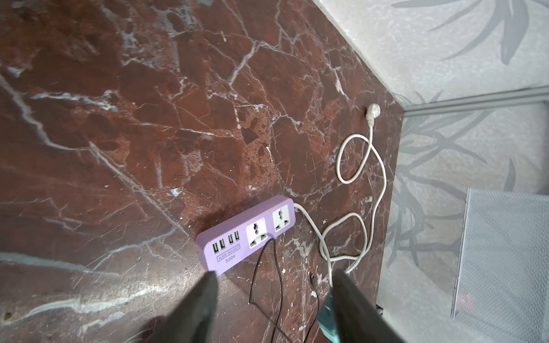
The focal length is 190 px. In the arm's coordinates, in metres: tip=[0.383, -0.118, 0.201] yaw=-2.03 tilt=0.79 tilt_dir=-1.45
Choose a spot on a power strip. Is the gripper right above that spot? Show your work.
Power strip: at (237, 237)
Going straight down, the gripper lands at: (273, 279)
Error right in the picture: about 0.070 m (measured parallel to the ground, though from here the point appears left of the landing spot)
Error up in the picture: about -0.048 m (measured parallel to the ground, though from here the point appears above the landing spot)
Picture right, in the arm's axes = (cos(yaw), sin(yaw)) = (cos(-2.03), sin(-2.03)) = (-0.443, -0.896)
Picture up, in the arm's axes = (-sin(yaw), cos(yaw)) = (0.896, -0.443)
Move = error right * picture right + error up * picture up = 0.070 * (-0.443, -0.896) + (-0.048) * (0.896, -0.443) = (-0.074, -0.041) m
New position = tip + move = (0.383, -0.118) + (-0.074, -0.041) = (0.309, -0.159) m
Distance to move = sqrt((-0.074)^2 + (-0.041)^2) = 0.085 m
Lined up (within 0.02 m)? 0.085 >= 0.02, so no
